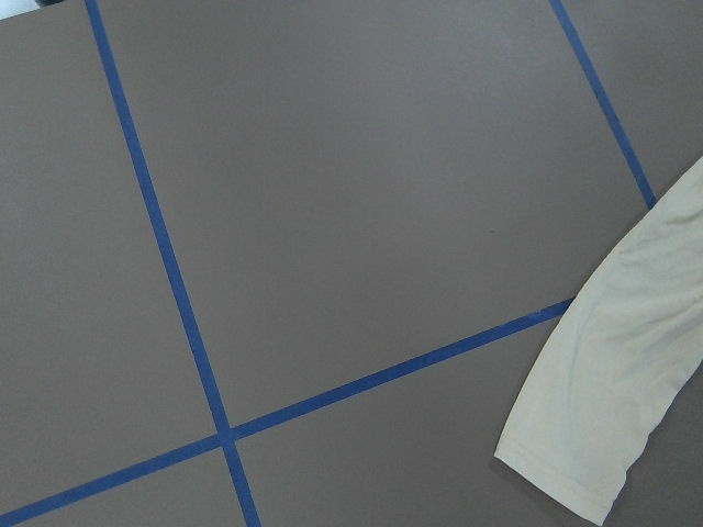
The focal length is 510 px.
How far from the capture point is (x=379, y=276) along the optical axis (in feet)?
1.37

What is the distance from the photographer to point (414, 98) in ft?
1.46

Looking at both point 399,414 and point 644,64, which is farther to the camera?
point 644,64

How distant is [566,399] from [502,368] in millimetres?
54

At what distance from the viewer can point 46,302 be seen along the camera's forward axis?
0.40 m

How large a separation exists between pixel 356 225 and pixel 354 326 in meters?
0.08

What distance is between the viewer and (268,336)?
0.40 metres

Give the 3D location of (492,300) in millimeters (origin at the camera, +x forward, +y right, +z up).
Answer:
(418, 115, -28)

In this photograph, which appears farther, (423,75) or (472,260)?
(423,75)

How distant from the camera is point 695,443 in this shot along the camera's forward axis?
15.95 inches

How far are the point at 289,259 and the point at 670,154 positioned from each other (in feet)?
1.14

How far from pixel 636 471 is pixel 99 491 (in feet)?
1.34

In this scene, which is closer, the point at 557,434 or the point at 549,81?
the point at 557,434

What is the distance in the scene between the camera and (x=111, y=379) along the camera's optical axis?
390 mm

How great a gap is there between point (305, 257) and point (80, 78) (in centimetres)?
24.6

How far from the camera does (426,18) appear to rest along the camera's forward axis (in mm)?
461

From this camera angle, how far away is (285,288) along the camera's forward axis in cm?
41.0

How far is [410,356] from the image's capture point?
15.99 inches

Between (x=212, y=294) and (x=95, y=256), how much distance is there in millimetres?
98

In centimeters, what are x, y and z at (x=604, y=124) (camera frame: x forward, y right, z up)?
(45.2, 22.4, 12.6)

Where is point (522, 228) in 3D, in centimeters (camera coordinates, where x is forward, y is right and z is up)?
(43.0, 14.3, 3.2)
